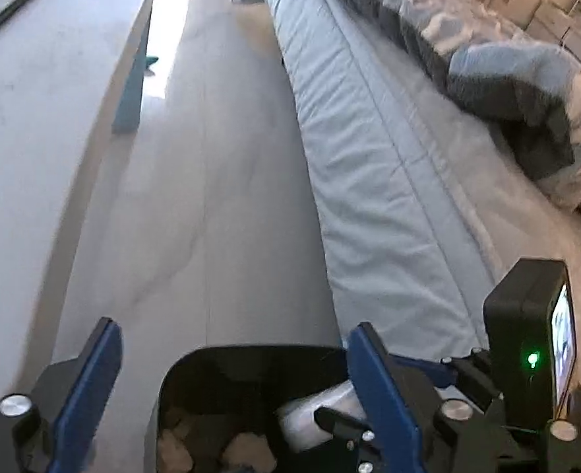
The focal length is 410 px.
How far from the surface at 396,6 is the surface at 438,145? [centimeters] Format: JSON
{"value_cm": 23.6}
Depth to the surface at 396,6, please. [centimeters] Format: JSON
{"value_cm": 49.8}
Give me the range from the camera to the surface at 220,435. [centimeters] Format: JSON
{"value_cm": 52.5}
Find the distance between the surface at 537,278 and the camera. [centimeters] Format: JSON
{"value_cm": 15.7}
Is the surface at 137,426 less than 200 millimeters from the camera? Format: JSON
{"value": false}
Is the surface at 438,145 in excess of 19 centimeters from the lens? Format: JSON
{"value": true}
